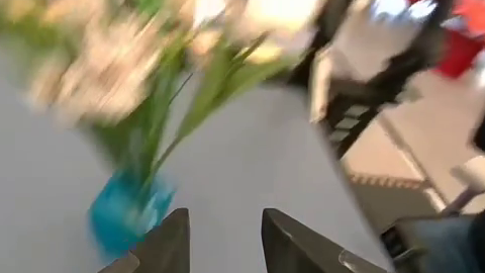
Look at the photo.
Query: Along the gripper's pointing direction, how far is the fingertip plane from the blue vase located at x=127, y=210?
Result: 18.0 centimetres.
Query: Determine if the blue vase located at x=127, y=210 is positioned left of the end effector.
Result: Yep.
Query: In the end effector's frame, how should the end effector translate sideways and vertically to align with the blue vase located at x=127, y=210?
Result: Left 7.5 centimetres, down 8.8 centimetres.
